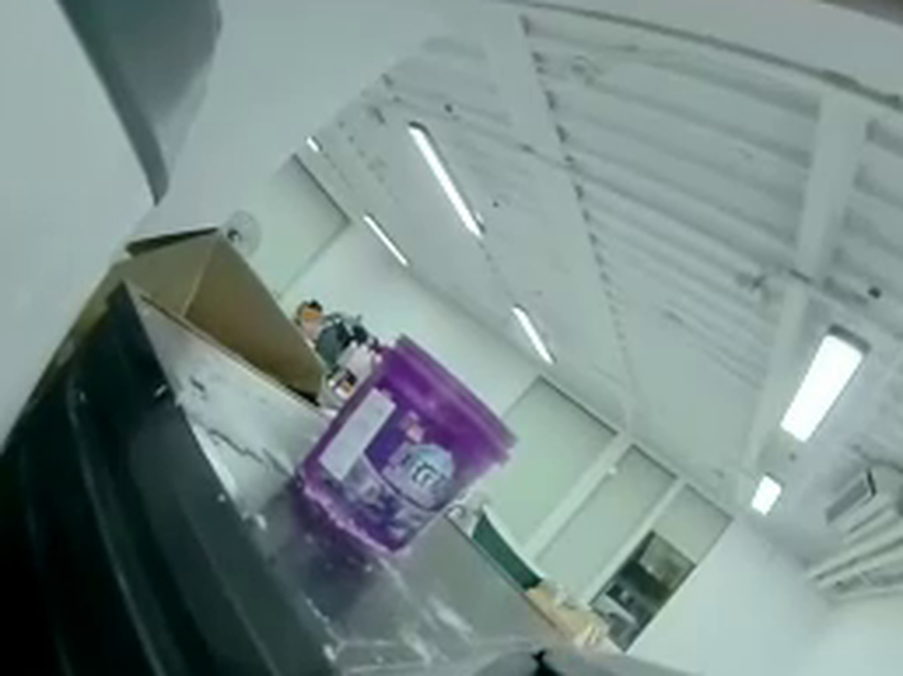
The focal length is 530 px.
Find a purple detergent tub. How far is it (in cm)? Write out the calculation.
Pixel: (397, 443)
Edge pixels: (340, 411), (447, 506)
Apparent size = √((447 - 340)² + (506 - 411)²) = 143 px
Real size ≈ 13.2 cm
Distance from the camera = focal length × real size / apparent size = 530 × 13.2 / 143 = 48.9 cm
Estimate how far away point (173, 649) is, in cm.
27.1
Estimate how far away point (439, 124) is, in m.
3.738
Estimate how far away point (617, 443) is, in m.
5.118
